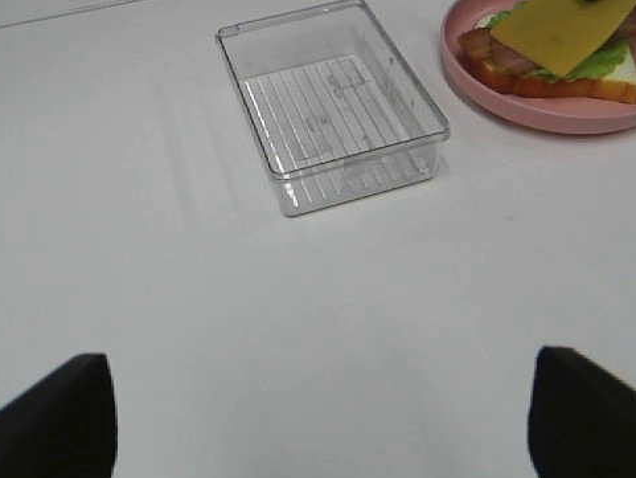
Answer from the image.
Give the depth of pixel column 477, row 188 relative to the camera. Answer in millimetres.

486 mm

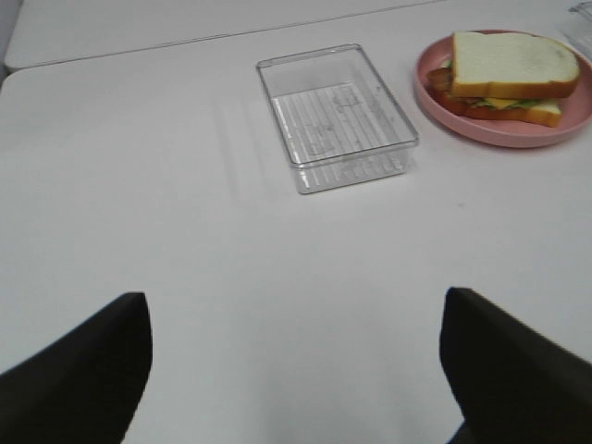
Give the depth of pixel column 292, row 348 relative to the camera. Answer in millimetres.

370 mm

